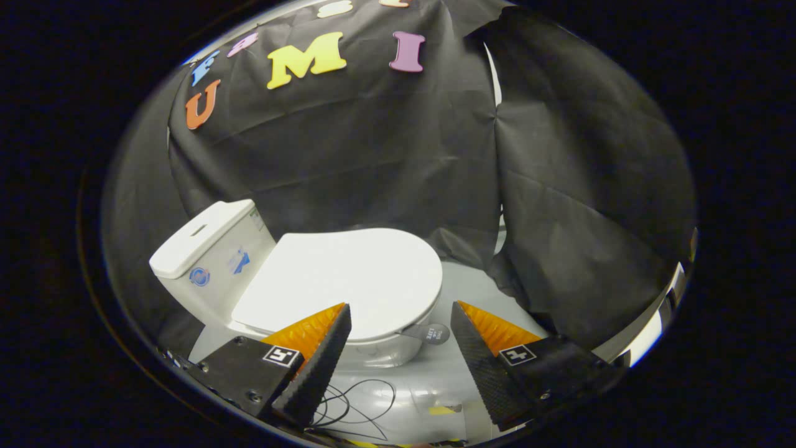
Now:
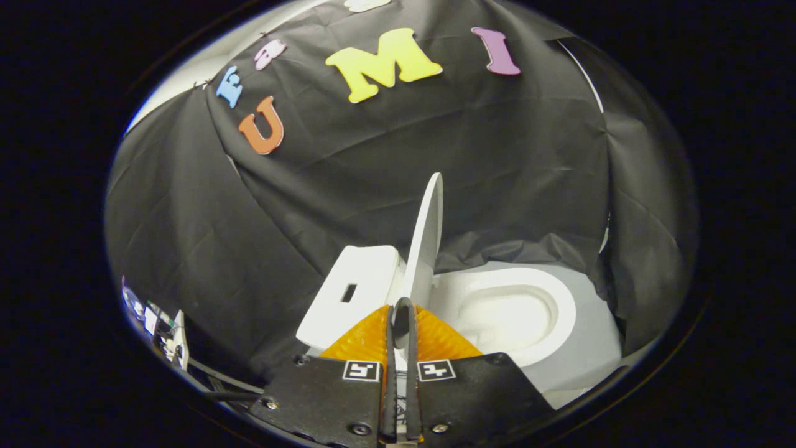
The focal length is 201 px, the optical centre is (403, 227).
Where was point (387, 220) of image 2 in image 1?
[274, 201]
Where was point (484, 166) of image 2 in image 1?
[364, 151]
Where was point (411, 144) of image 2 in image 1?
[303, 127]
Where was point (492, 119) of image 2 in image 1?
[379, 108]
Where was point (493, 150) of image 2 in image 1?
[375, 136]
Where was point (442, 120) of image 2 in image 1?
[334, 107]
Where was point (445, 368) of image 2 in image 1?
on the gripper
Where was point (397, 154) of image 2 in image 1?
[289, 136]
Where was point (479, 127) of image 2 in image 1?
[365, 115]
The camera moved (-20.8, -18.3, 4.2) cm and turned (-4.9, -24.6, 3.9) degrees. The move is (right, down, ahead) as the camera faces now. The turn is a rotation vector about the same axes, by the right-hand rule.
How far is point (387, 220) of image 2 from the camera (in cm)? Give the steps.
Match in image 1: (274, 201)
Lens distortion: too large to triangulate
Depth by eye ≈ 118.0 cm
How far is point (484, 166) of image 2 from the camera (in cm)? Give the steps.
Match in image 1: (364, 151)
Lens distortion: too large to triangulate
Depth by eye ≈ 83.7 cm
